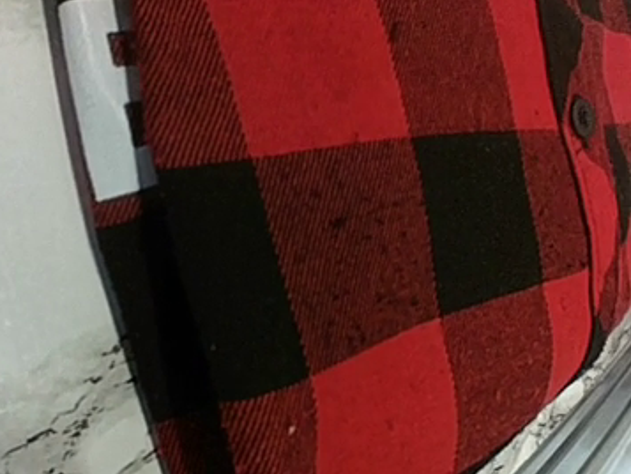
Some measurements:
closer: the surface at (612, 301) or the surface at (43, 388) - the surface at (43, 388)
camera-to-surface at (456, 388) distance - 5.1 inches
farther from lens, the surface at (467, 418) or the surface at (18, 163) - the surface at (467, 418)
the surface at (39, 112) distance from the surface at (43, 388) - 1.9 inches
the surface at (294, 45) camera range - 4.4 inches
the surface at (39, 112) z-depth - 3.8 inches
